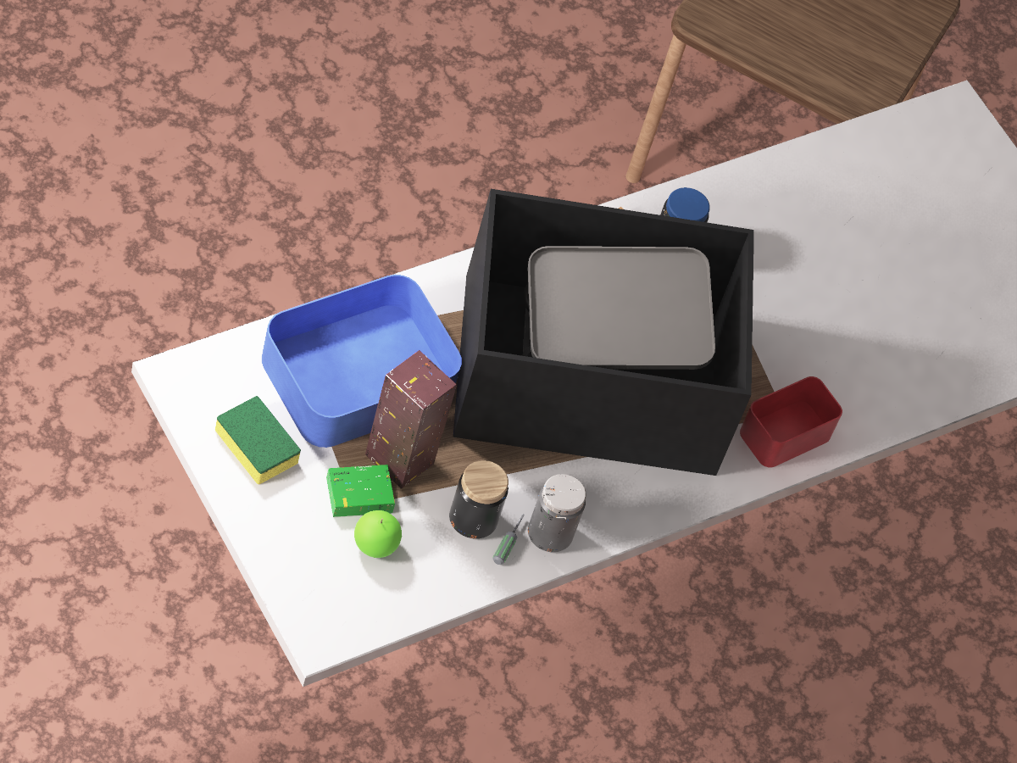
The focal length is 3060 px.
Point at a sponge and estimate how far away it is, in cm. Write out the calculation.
Location: (258, 440)
Opposite edges: (232, 407), (282, 471)
Apparent size = sqrt((282 - 232)**2 + (471 - 407)**2) = 81 px
Real size ~ 12.1 cm
Distance from the camera = focal length * real size / apparent size = 3060 * 12.1 / 81 = 457.1 cm
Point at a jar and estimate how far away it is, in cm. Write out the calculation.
Location: (557, 513)
Opposite edges: (535, 505), (579, 520)
Apparent size = sqrt((579 - 535)**2 + (520 - 505)**2) = 46 px
Real size ~ 6.7 cm
Distance from the camera = focal length * real size / apparent size = 3060 * 6.7 / 46 = 445.7 cm
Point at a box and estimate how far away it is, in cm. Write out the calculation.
Location: (410, 418)
Opposite edges: (376, 409), (443, 429)
Apparent size = sqrt((443 - 376)**2 + (429 - 409)**2) = 70 px
Real size ~ 10.2 cm
Distance from the camera = focal length * real size / apparent size = 3060 * 10.2 / 70 = 445.9 cm
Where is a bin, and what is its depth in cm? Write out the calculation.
Location: (351, 354)
Opposite edges: (281, 397), (434, 310)
Apparent size = sqrt((434 - 281)**2 + (397 - 310)**2) = 176 px
Real size ~ 27.0 cm
Distance from the camera = focal length * real size / apparent size = 3060 * 27.0 / 176 = 469.4 cm
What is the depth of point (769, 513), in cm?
558.8
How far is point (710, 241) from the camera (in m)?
4.59
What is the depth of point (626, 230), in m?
4.58
